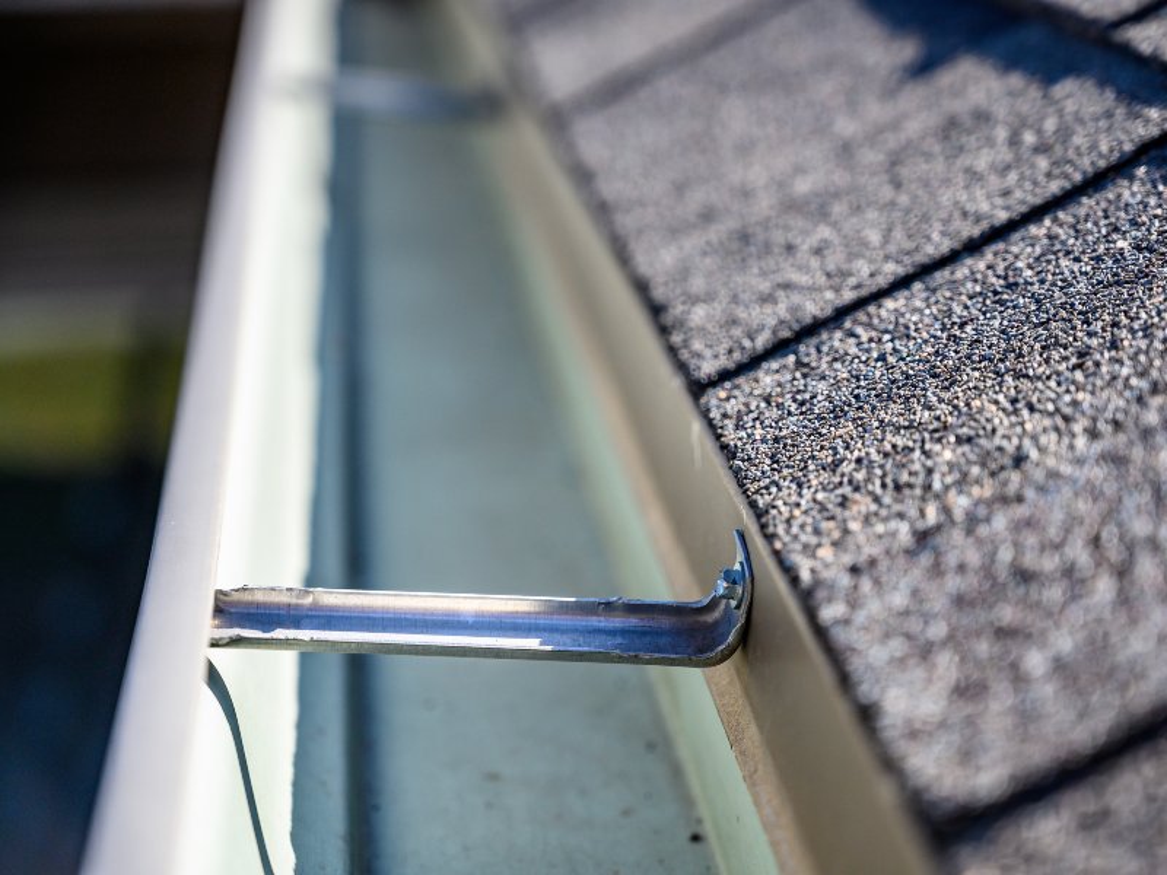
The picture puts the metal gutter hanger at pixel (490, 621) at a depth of 38.8cm.
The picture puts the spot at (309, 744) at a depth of 43.2cm.
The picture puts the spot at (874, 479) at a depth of 36.3cm.
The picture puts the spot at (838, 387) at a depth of 39.9cm.
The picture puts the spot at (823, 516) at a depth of 36.0cm.
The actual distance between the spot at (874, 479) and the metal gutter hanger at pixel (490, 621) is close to 9.2cm.
